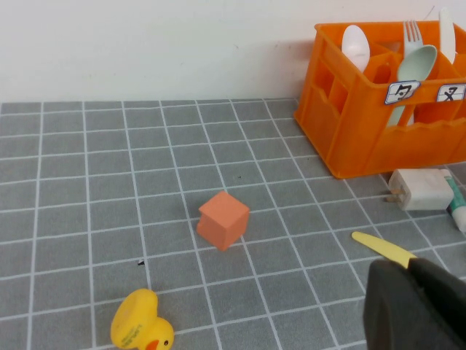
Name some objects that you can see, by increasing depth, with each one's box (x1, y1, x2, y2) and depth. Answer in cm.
yellow rubber duck: [111, 289, 174, 350], 34.1 cm
orange cube: [197, 192, 250, 251], 43.3 cm
white spoon: [387, 45, 437, 126], 45.9 cm
white spoon: [341, 25, 370, 72], 50.7 cm
orange utensil caddy: [295, 21, 466, 178], 50.9 cm
white fork: [403, 20, 423, 57], 54.8 cm
white knife: [439, 7, 456, 63], 55.2 cm

